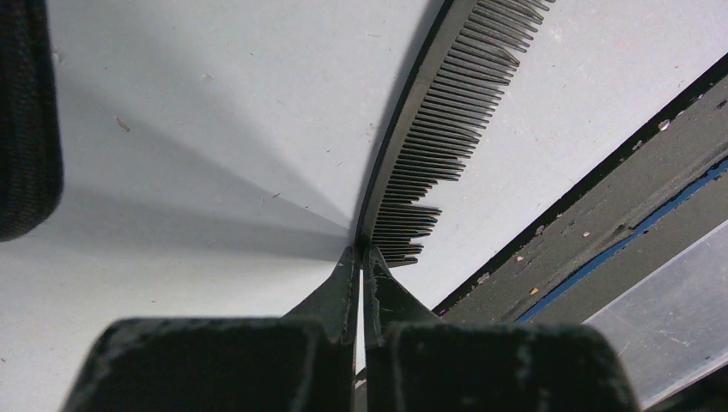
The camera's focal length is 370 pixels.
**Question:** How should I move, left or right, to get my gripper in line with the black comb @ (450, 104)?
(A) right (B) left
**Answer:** A

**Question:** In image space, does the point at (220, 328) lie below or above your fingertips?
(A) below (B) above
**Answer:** A

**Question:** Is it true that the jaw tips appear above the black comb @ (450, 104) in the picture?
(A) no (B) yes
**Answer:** A

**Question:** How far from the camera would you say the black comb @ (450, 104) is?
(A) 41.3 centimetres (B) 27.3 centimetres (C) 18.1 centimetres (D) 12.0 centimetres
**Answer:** D

